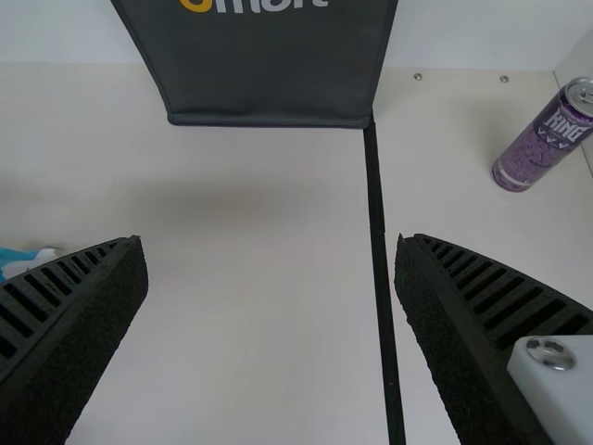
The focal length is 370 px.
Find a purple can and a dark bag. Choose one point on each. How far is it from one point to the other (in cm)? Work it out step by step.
Purple can: pixel (562, 125), depth ≈ 38.4 cm
Dark bag: pixel (232, 62), depth ≈ 44.2 cm
Offset across the image ≈ 37.4 cm
Depth offset = 44.2 − 38.4 = 5.8 cm
Straight-line distance = √(offset across the image² + depth offset²) = √(37.4² + 5.8²) = 37.8 cm
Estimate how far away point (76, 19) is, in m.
0.523
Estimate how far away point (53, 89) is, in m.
0.567
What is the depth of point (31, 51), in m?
0.572
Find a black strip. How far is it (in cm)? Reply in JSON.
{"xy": [372, 150], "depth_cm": 52.6}
